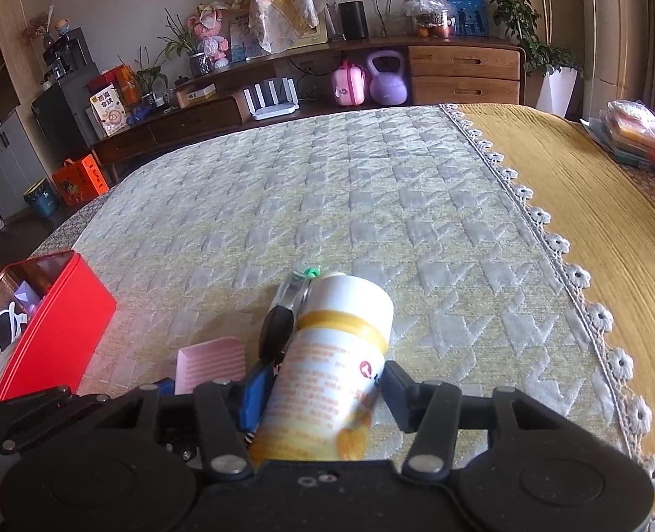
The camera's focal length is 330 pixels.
1. If I drew a straight line from point (246, 311) to the white-and-yellow bottle @ (331, 374), how long would it be? I need it in inches. Answer in JSON.
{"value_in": 4.6}
2. Camera distance of the white-and-yellow bottle @ (331, 374)? I need it in inches. Answer in JSON.
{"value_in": 4.4}
3. Which of these is closer to the viewer: point (177, 226) or point (266, 116)? Answer in JSON.
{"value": "point (177, 226)"}
4. Who's closer to the camera, point (601, 381) or point (493, 246)? Answer in JSON.
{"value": "point (601, 381)"}
